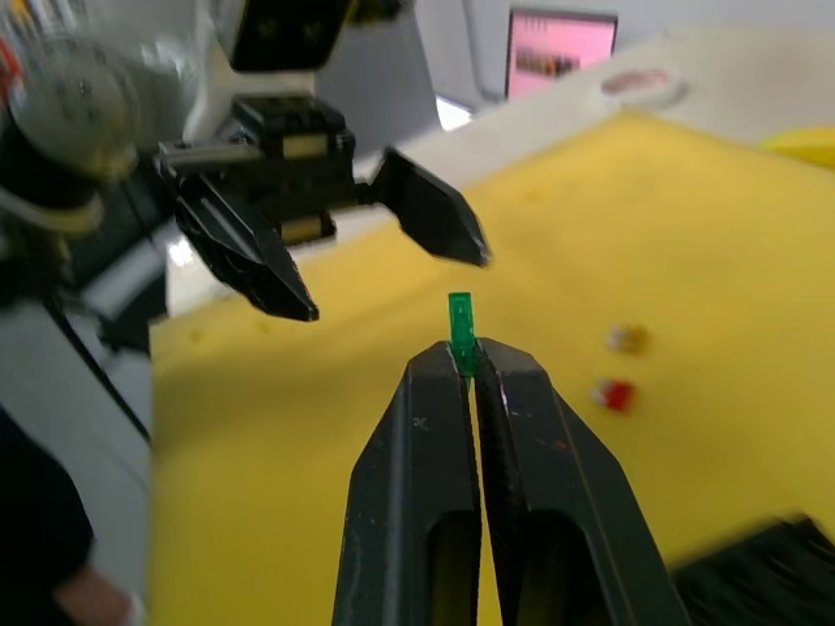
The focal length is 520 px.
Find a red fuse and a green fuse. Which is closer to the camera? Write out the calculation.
Red fuse: pixel (613, 394), depth ≈ 28.9 cm
Green fuse: pixel (462, 344), depth ≈ 9.6 cm
Comparison: 9.6 < 28.9
Closer: green fuse
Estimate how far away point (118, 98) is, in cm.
24.4
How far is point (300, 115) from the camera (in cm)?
19.6
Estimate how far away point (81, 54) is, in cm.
23.6
